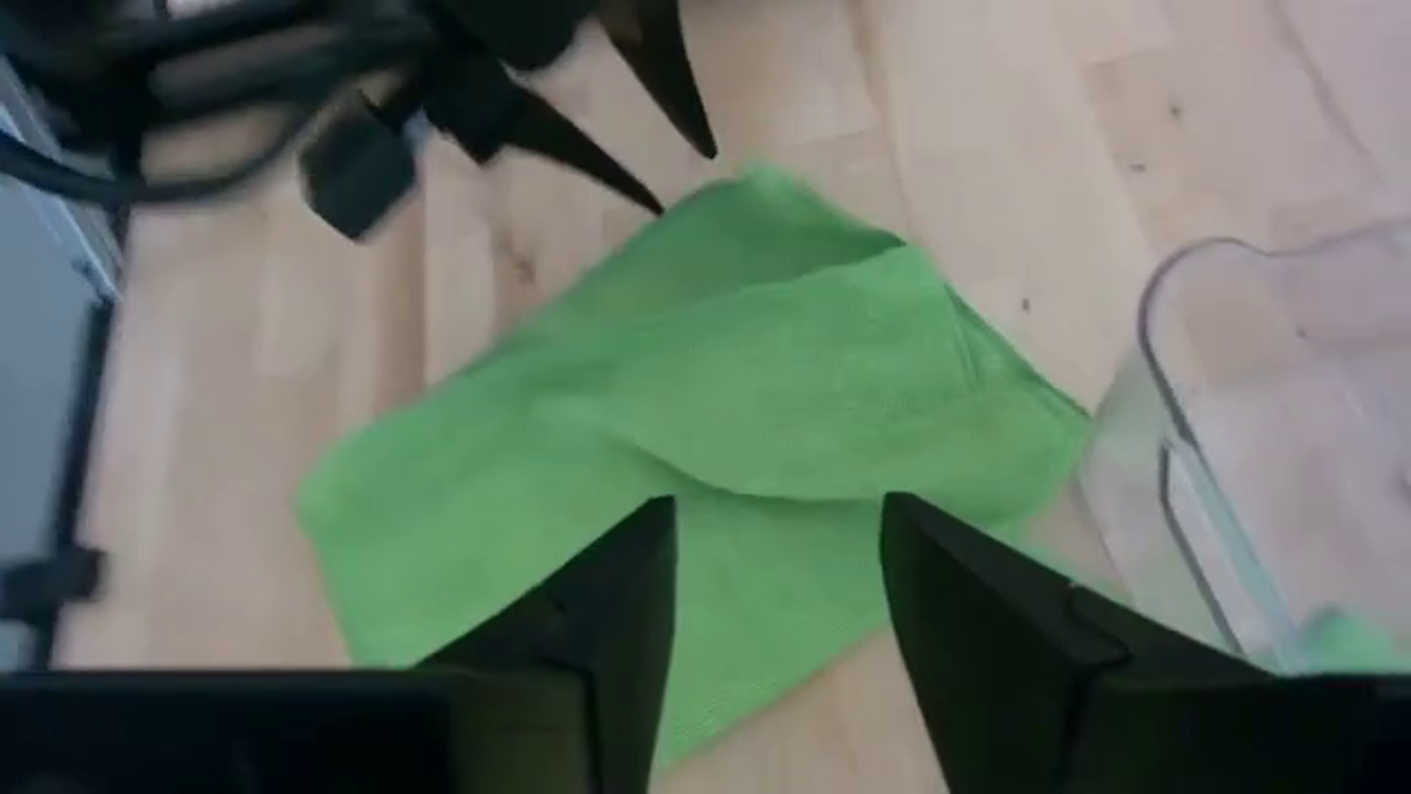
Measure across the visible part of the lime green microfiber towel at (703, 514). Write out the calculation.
Actual span ≈ 19.8 cm
Endpoints: (555, 305), (814, 671)
Span in the image = √((814 − 555)² + (671 − 305)²) = 448 px
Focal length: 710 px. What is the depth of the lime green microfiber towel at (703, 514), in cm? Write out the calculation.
Distance = focal length × actual span / span in the image = 710 × 19.8 / 448 = 31.4 cm
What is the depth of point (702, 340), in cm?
32.2
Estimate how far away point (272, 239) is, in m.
0.386
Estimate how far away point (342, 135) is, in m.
0.209
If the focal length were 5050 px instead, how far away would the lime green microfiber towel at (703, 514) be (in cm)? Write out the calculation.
Distance = focal length × actual span / span in the image = 5050 × 19.8 / 448 = 223.2 cm
